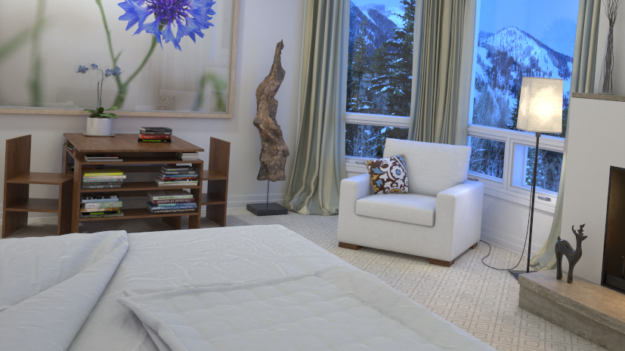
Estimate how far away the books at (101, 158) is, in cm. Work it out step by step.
Edges: (84, 158), (122, 159)
True span ≈ 23.7 cm
Apparent span = √((122 - 84)² + (159 - 158)²) = 38 px
Focal length ≈ 670 px
Depth = focal length · true span / apparent span = 670 · 23.7 / 38 = 417.9 cm
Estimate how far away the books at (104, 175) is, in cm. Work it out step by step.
Edges: (82, 175), (125, 174)
True span ≈ 26.4 cm
Apparent span = √((125 - 82)² + (175 - 174)²) = 43 px
Depth = focal length · true span / apparent span = 670 · 26.4 / 43 = 411.3 cm
